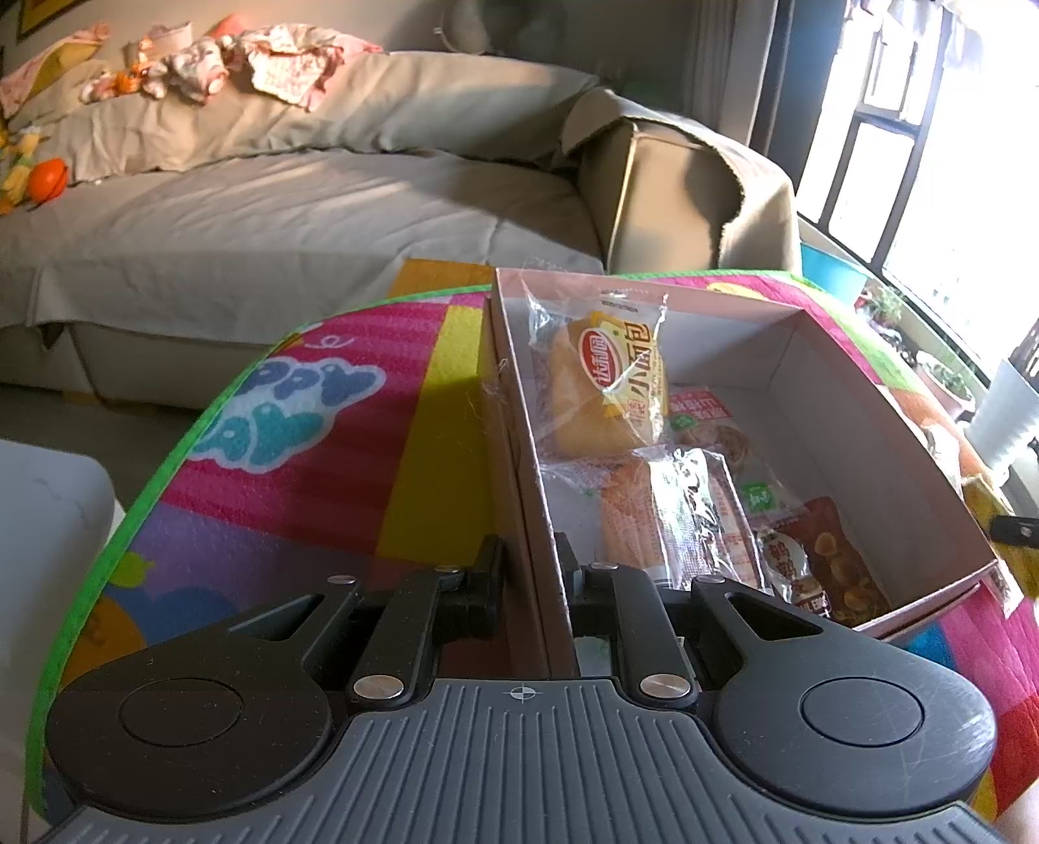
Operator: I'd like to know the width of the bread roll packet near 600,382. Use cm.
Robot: ~5.6 centimeters
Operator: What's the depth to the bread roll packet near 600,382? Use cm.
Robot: ~19.4 centimeters
